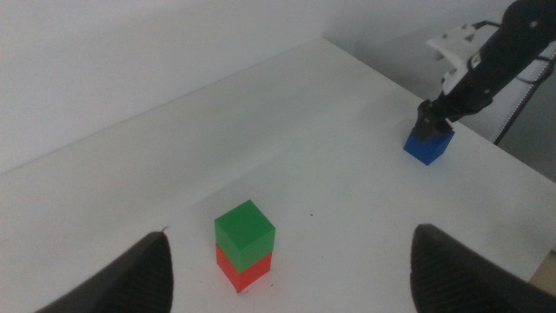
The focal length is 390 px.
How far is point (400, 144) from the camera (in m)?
0.681
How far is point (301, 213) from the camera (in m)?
0.578
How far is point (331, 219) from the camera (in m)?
0.573
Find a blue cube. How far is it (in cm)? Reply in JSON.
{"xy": [427, 150], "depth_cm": 63.6}
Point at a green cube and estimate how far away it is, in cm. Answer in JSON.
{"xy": [246, 230], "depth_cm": 43.3}
